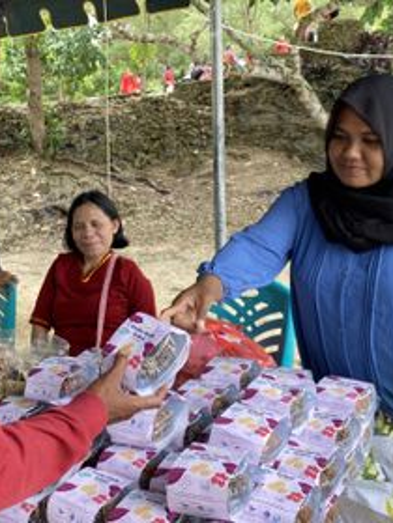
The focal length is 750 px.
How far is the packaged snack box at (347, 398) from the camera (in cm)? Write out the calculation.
Opposite edges: (316, 392), (376, 402)
Actual span ≈ 13.4 cm
Apparent span = √((376 - 316)² + (402 - 392)²) = 61 px
Depth = focal length · actual span / apparent span = 750 · 13.4 / 61 = 164.8 cm
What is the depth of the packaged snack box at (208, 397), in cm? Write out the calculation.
Opposite edges: (177, 389), (237, 398)
Actual span ≈ 13.5 cm
Apparent span = √((237 - 177)² + (398 - 389)²) = 61 px
Depth = focal length · actual span / apparent span = 750 · 13.5 / 61 = 166.0 cm
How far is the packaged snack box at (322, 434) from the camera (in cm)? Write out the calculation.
Opposite edges: (297, 429), (358, 437)
Actual span ≈ 12.7 cm
Apparent span = √((358 - 297)² + (437 - 429)²) = 62 px
Depth = focal length · actual span / apparent span = 750 · 12.7 / 62 = 153.6 cm
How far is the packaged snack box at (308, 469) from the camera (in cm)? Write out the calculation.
Opposite edges: (283, 447), (342, 475)
Actual span ≈ 12.7 cm
Apparent span = √((342 - 283)² + (475 - 447)²) = 65 px
Depth = focal length · actual span / apparent span = 750 · 12.7 / 65 = 146.5 cm
